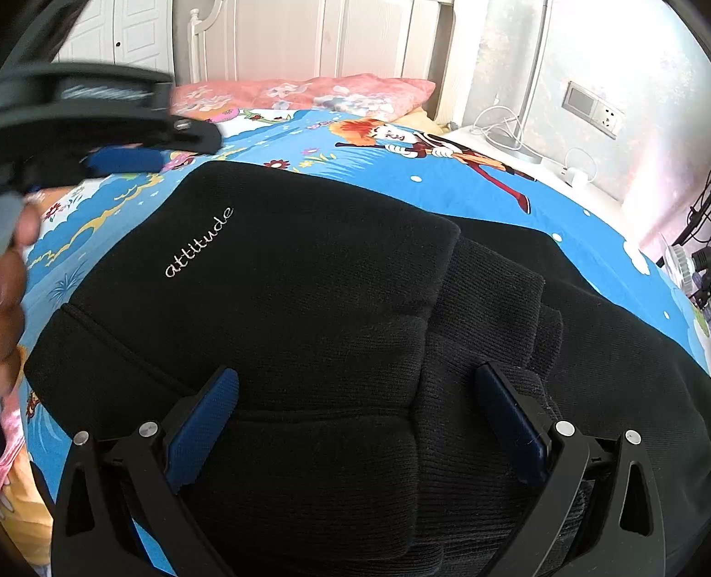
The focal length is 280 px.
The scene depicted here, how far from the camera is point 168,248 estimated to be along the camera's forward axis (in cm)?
13.8

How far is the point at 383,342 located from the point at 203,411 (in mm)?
69

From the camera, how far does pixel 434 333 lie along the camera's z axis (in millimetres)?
114

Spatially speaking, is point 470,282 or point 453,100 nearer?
point 470,282

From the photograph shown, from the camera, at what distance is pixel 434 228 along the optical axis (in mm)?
135

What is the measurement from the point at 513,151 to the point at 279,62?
92.9 cm

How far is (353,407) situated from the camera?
93mm

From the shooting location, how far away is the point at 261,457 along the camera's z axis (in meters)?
0.079

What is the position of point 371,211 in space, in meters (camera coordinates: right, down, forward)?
(0.008, -0.040, 0.144)

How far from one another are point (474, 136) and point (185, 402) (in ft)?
2.386

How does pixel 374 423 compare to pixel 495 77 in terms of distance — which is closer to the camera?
pixel 374 423

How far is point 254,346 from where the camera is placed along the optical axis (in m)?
0.108

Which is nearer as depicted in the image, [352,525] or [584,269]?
[352,525]

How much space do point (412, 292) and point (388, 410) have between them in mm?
51

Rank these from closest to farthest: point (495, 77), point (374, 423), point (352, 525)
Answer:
point (352, 525) → point (374, 423) → point (495, 77)

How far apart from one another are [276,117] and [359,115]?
183 millimetres

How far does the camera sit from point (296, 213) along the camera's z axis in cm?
15.0

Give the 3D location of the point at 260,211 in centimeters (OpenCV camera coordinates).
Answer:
(-5.5, -4.5, 15.4)

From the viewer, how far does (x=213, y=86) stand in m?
0.881

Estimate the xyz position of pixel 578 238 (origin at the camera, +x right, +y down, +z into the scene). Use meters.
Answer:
(0.260, -0.060, 0.251)

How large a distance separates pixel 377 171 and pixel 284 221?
0.596 feet

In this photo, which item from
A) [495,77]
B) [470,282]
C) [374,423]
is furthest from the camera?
[495,77]

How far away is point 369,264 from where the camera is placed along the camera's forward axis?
0.127 metres
